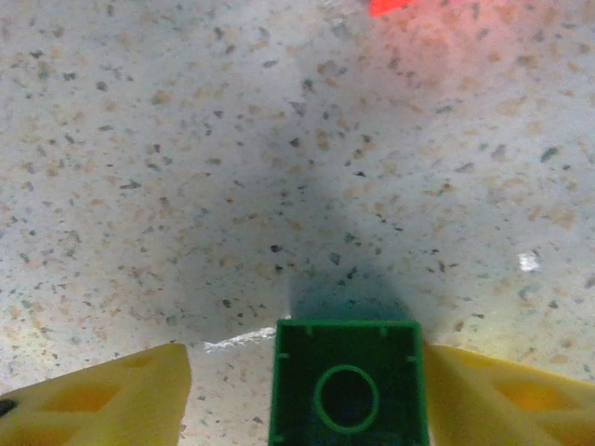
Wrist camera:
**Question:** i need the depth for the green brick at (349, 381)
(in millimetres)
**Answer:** Maybe 83 millimetres.

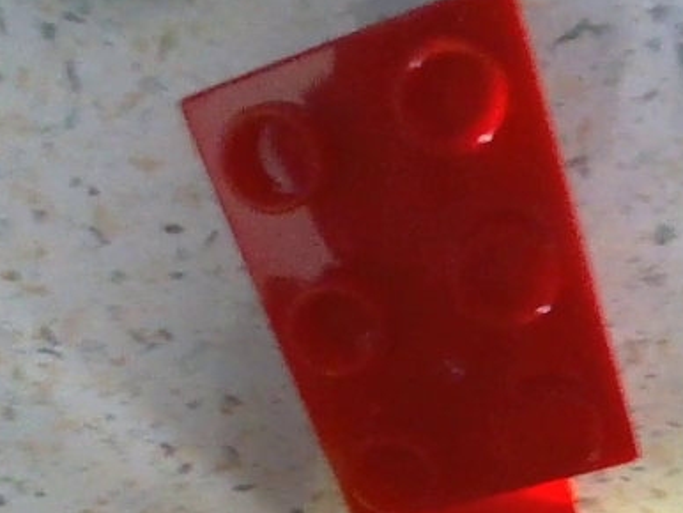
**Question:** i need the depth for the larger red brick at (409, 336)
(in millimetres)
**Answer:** Maybe 64 millimetres.

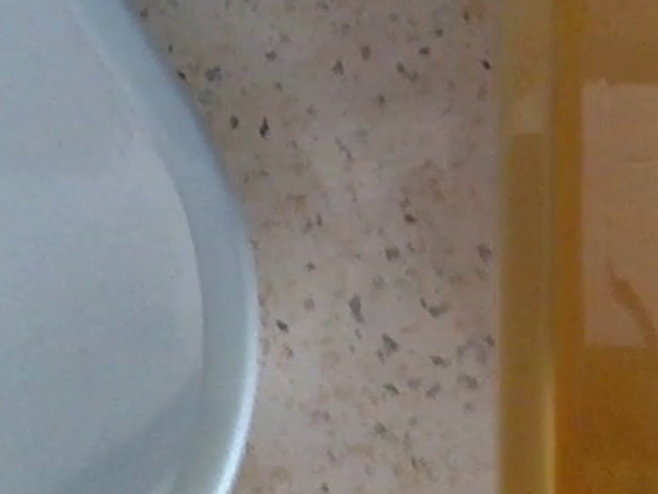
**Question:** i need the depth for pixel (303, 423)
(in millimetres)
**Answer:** Maybe 159 millimetres.

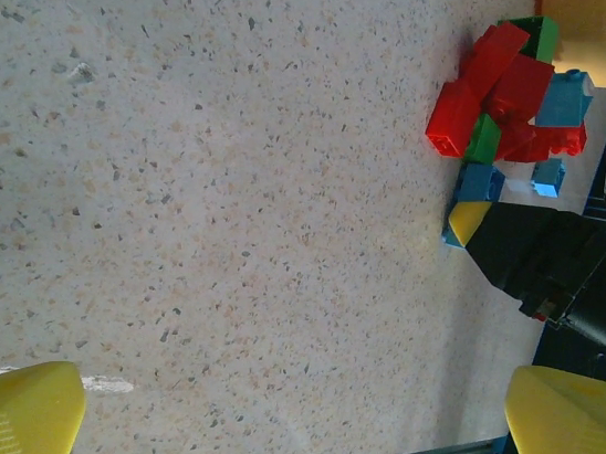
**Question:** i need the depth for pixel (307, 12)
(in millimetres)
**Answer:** Maybe 183 millimetres.

